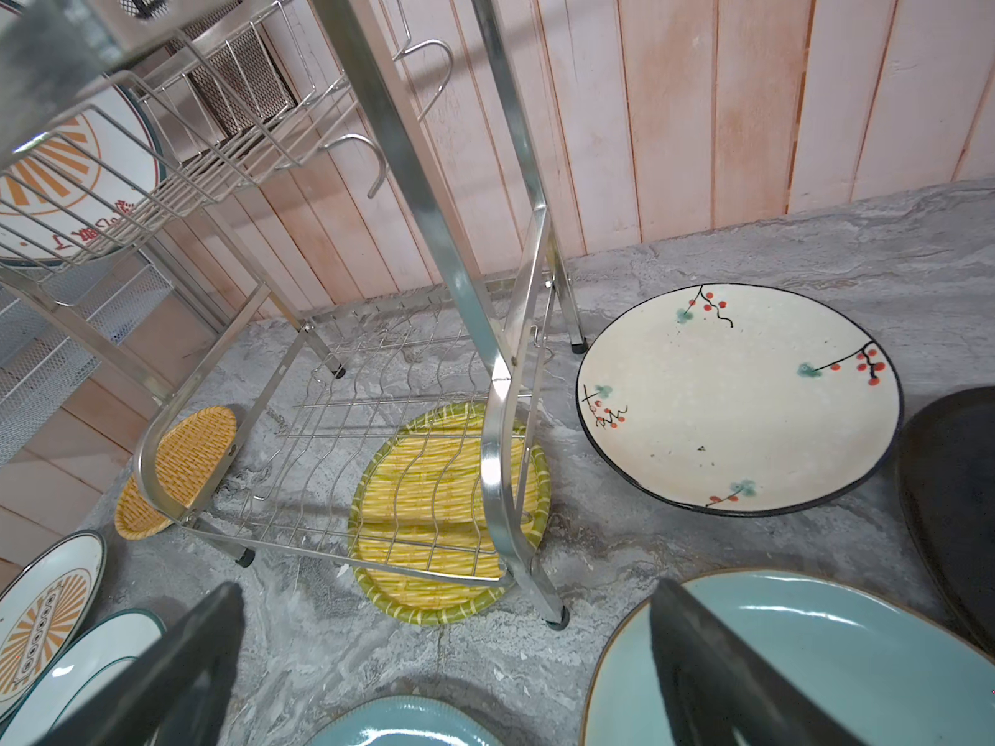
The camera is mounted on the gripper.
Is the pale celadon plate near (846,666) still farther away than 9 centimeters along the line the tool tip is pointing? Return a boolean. False
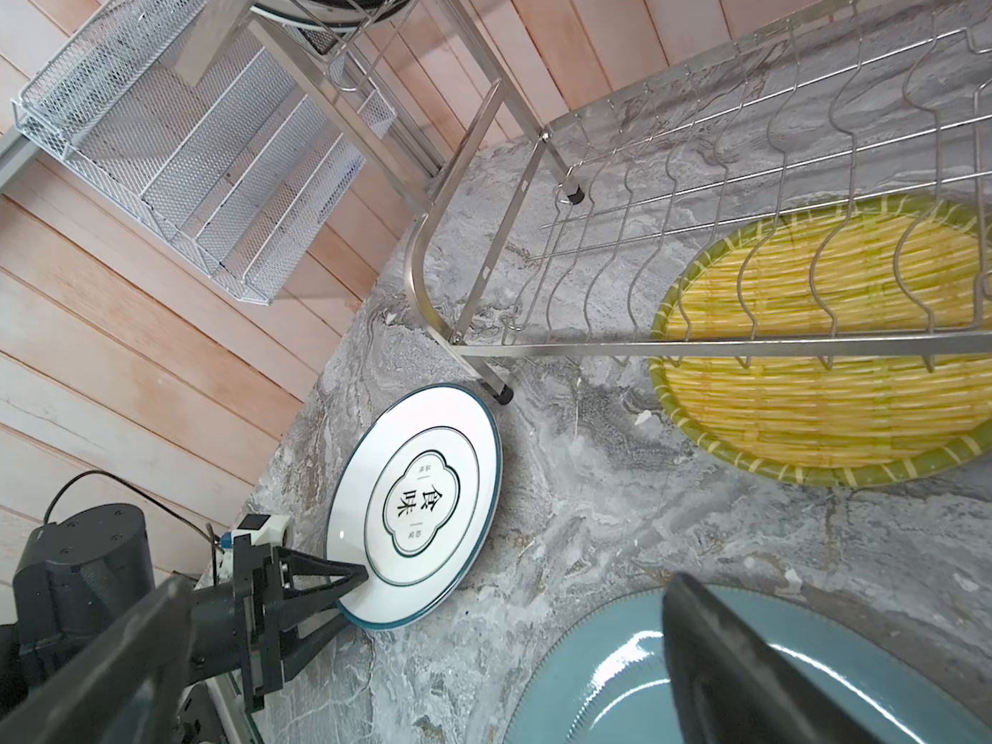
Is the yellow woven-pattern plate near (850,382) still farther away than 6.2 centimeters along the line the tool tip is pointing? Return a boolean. True
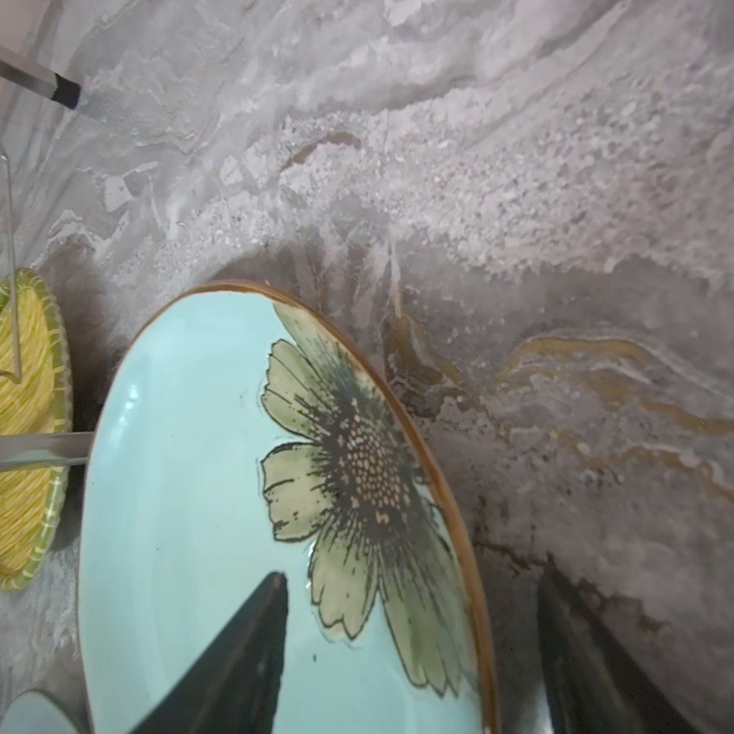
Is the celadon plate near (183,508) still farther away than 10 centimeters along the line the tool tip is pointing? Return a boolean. False
